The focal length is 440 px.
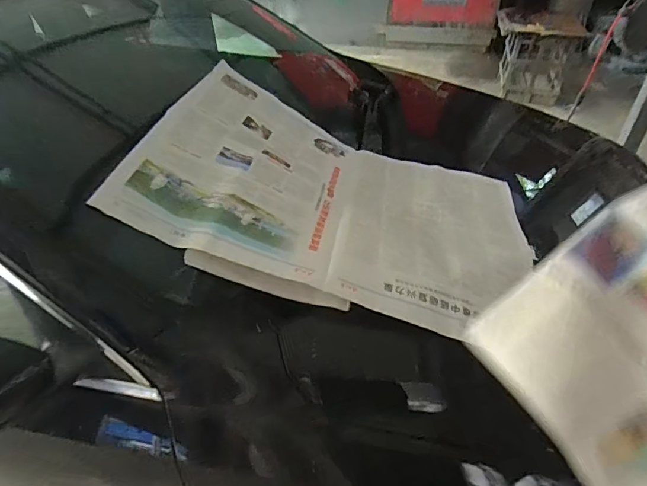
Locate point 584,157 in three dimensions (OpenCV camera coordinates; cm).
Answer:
(133.3, -43.7, 223.3)

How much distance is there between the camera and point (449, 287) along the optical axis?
2.487 feet

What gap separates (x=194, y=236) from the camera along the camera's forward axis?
27.95 inches

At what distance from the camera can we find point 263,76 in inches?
75.76

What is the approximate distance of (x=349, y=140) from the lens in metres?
1.17

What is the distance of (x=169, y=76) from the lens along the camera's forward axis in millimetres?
2106

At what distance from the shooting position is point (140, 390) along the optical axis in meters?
0.65

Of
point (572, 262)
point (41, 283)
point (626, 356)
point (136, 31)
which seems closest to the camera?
point (626, 356)

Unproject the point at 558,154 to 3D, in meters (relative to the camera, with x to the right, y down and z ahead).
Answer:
(1.264, -0.476, 2.351)

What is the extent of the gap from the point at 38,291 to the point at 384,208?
64.6 cm

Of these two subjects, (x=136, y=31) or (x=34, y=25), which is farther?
(x=136, y=31)

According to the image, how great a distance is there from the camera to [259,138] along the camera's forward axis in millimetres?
927

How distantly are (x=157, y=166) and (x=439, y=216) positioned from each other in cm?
57.5

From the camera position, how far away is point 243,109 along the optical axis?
0.97 m

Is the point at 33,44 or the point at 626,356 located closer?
the point at 626,356

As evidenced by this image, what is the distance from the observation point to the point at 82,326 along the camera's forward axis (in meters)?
0.64

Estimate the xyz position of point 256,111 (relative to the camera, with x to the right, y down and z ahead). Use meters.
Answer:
(-0.152, -0.298, 0.989)

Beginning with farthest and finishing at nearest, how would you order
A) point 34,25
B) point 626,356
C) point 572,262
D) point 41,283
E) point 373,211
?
point 34,25
point 373,211
point 41,283
point 572,262
point 626,356

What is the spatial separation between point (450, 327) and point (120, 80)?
191.2 centimetres

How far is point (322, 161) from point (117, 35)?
1477 mm

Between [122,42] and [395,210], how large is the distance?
165.3 centimetres

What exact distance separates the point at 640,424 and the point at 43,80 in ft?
6.90

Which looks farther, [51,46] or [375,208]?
[51,46]
